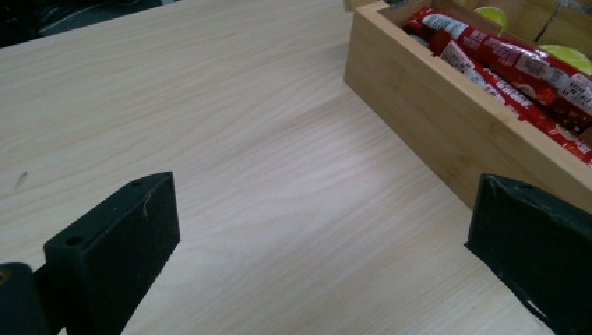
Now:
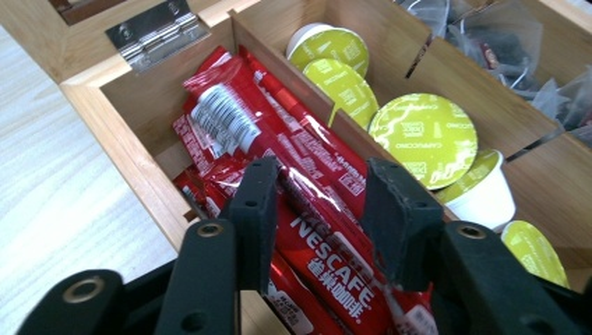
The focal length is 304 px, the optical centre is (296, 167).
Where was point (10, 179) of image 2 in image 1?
[276, 80]
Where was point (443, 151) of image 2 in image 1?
hidden
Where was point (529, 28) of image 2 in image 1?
out of view
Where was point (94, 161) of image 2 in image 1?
[321, 77]
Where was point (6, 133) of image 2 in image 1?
[271, 60]
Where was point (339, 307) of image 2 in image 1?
[515, 101]
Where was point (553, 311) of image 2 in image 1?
on the gripper
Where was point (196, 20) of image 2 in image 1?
out of view
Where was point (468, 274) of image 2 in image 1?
on the gripper
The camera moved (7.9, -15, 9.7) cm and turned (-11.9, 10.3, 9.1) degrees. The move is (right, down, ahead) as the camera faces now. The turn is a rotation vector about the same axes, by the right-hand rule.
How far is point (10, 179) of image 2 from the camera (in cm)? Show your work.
Same point in image 1: (276, 80)
Lens distortion: small
Without the rotation = (276, 80) rotated by (11.9, -10.3, -9.1) degrees = (195, 11)
Shift in x = 195 - 10 = 185 px
Pixels from centre = 195 - 296 = -101 px
Depth = (focal length * move right - pixels from centre * move ahead) / shift = (304 * 7.9 - (-101) * 9.7) / 185 = (2401.6 - (-979.7)) / 185 = 3381.3 / 185 = 18.3 cm
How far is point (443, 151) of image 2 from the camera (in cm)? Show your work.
Same point in image 1: hidden, so can't triangulate
Depth ~ 15.4 cm
